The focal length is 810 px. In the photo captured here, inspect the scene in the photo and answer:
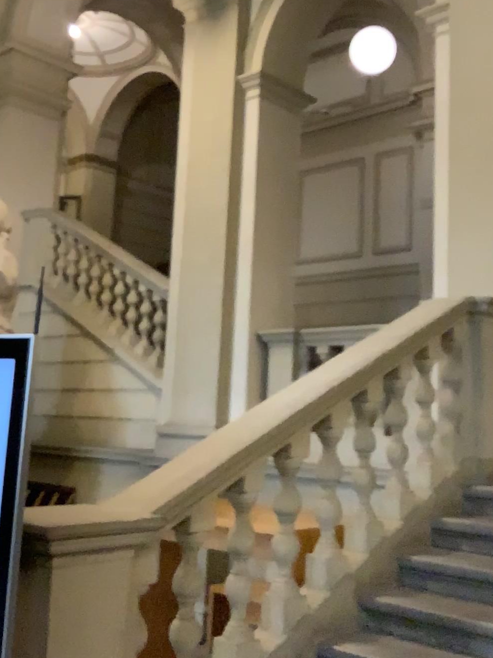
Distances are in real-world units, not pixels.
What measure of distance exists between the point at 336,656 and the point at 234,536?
2.20ft

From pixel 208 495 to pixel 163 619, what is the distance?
1.46ft

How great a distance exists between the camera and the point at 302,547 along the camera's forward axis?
3.92 metres

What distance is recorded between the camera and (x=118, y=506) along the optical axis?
2.63 metres

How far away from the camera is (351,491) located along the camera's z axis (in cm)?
381

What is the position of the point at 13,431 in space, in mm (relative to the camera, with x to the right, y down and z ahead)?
(-637, 280, 2272)

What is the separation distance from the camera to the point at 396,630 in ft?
11.2

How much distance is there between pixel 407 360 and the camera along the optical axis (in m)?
4.17

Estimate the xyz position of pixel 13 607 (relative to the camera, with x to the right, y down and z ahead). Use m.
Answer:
(-0.64, 0.77, 2.32)

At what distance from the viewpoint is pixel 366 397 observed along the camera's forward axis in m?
3.93

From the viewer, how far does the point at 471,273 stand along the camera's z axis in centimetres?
491

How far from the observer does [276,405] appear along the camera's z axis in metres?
3.34

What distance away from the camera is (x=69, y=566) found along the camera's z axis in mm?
2523

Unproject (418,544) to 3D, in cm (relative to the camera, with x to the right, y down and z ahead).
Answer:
(83, 104, 394)

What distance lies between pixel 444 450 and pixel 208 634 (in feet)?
6.09
